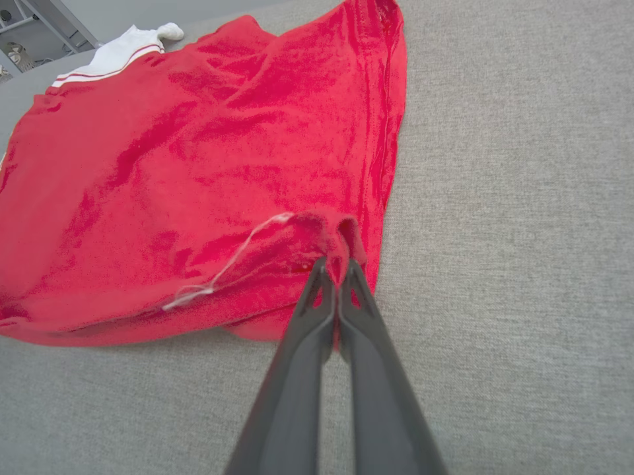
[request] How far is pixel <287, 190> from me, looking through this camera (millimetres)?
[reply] 205
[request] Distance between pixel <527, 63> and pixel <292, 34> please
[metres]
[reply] 0.163
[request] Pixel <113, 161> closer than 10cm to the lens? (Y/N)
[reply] N
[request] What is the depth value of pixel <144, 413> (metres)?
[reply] 0.193
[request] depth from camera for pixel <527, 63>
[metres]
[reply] 0.206
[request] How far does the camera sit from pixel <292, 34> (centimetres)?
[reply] 23.5
